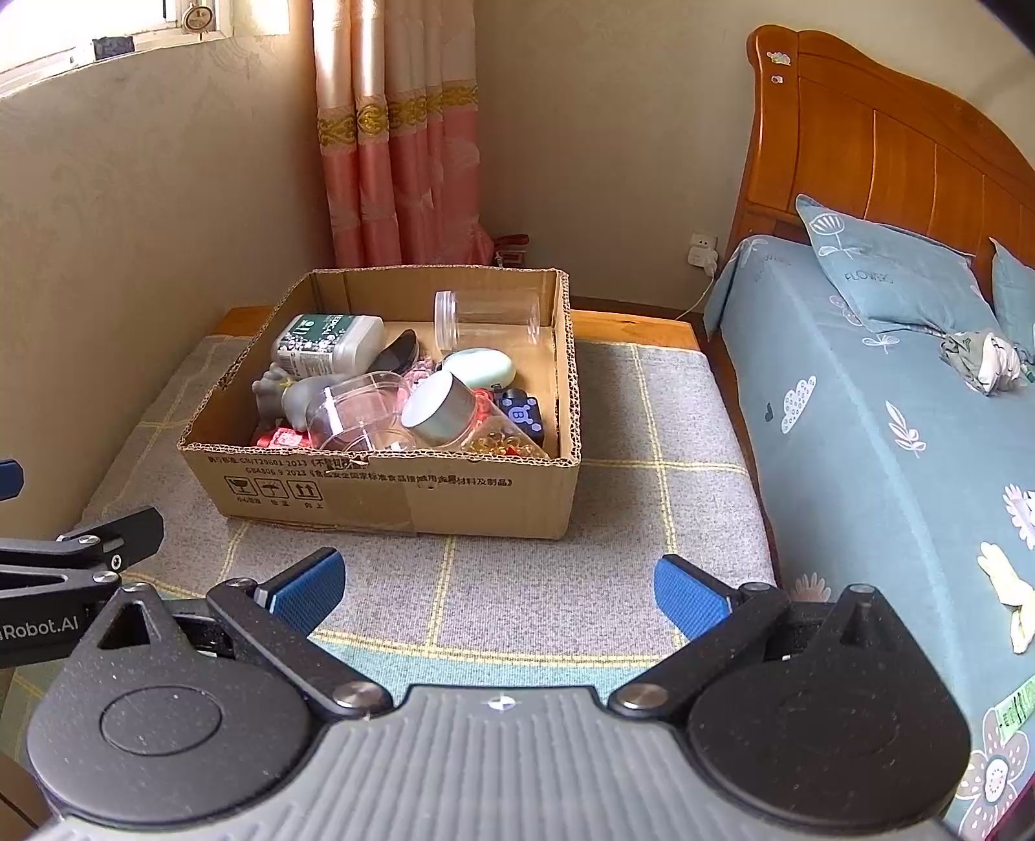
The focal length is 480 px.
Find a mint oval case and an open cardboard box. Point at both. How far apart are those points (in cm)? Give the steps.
Mint oval case: pixel (480, 367), depth ≈ 36.8 cm
Open cardboard box: pixel (401, 495), depth ≈ 27.6 cm
Offset across the image ≈ 9.8 cm
Depth offset = 36.8 - 27.6 = 9.2 cm
Total distance = √(offset across the image² + depth offset²) = √(9.8² + 9.2²) = 13.4 cm
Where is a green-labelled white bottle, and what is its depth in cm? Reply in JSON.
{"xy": [326, 343], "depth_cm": 36.1}
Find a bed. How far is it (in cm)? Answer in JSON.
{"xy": [873, 421], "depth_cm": 56.1}
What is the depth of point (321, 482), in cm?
27.1
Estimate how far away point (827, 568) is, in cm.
60.1
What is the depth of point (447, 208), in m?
0.957
